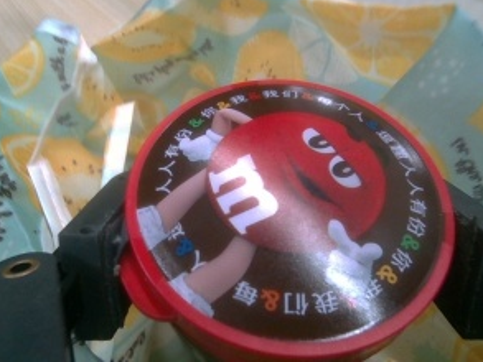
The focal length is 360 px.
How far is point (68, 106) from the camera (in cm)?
13.4
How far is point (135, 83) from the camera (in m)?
0.179
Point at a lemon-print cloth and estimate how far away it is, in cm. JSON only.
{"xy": [234, 25], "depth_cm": 15.6}
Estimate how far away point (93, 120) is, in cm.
14.1
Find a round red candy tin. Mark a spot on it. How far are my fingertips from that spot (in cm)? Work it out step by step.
Where the fingertips would meet: at (268, 185), depth ~ 11.2 cm
Round red candy tin: at (290, 218), depth ~ 7.2 cm
Ahead = object depth - fingertip depth = 7.2 - 11.2 = -4.0 cm
Right of the fingertips ~ 0.1 cm
Down from the fingertips ~ 0.4 cm
Distance = sqrt(ahead**2 + right**2 + down**2) = sqrt((-4.0)**2 + 0.1**2 + 0.4**2) = 4.0 cm
